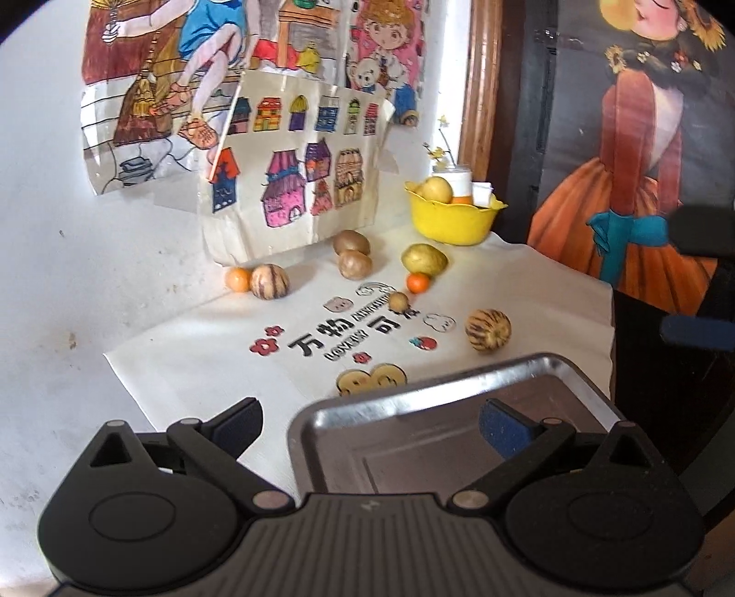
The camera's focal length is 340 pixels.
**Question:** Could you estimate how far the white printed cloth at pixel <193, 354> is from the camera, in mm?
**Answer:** 335 millimetres

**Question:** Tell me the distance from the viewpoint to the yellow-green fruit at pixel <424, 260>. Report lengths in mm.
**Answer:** 511 millimetres

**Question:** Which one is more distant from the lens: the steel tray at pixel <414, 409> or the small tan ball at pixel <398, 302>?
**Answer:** the small tan ball

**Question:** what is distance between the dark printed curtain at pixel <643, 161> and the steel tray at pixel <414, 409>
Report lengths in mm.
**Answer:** 908 millimetres

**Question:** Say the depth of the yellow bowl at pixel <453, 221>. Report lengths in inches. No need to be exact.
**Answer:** 24 inches

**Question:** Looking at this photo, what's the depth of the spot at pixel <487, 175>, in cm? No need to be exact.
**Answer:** 72 centimetres

